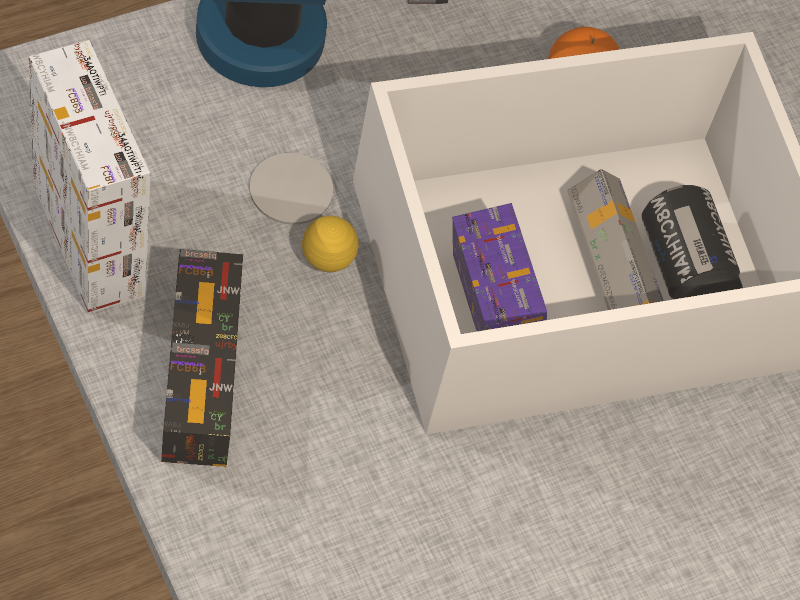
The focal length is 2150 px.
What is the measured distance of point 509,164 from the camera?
224.9 centimetres

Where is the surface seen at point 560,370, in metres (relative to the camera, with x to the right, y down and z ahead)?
(0.152, 0.067, 2.034)

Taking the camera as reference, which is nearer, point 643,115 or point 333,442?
point 333,442

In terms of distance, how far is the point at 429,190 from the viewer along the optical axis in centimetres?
222.5

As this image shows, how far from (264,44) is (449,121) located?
0.23 meters

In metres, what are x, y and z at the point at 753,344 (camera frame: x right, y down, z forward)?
(0.344, 0.043, 2.092)

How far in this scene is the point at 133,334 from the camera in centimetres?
209.9

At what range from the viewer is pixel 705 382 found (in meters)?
2.14

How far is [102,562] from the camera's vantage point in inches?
117.06

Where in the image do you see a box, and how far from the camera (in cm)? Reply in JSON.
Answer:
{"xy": [202, 358], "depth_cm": 202.0}

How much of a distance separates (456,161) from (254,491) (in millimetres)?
423

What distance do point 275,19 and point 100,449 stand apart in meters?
1.03

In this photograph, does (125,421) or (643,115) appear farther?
(643,115)

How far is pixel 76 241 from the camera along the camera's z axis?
204.3 centimetres

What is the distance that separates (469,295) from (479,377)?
15.1cm

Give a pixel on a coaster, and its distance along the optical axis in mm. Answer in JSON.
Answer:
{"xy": [291, 188], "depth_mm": 2204}

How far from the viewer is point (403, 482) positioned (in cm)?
205.2

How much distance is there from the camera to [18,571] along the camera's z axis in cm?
295.1

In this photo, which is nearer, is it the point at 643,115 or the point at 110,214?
the point at 110,214
